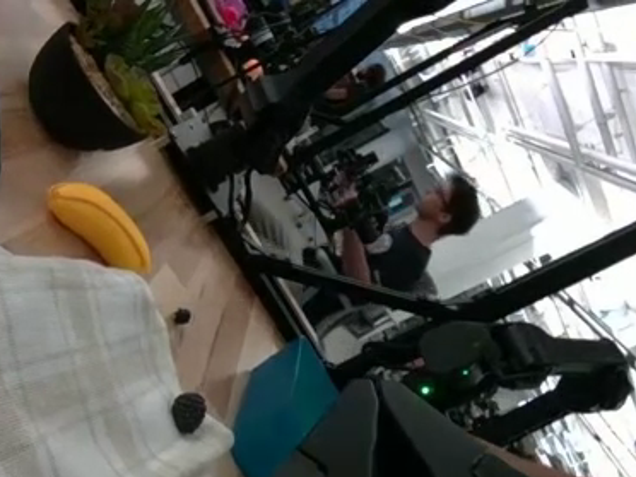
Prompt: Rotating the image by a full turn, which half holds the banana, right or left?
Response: left

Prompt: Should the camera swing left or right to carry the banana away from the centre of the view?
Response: right

